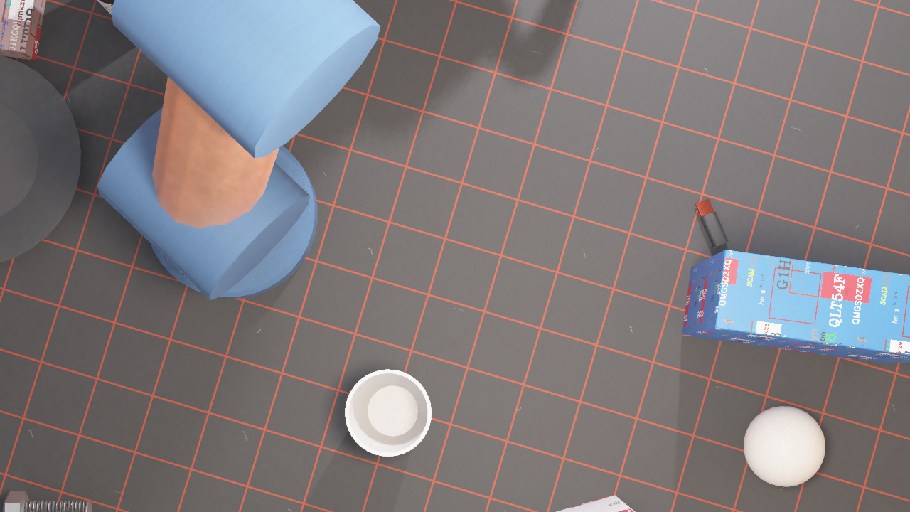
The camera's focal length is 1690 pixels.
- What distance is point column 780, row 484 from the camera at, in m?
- 1.39 meters
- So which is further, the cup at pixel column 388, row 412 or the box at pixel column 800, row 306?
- The cup
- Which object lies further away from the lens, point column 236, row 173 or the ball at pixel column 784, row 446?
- The ball at pixel column 784, row 446
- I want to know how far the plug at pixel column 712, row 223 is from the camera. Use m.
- 1.44 meters
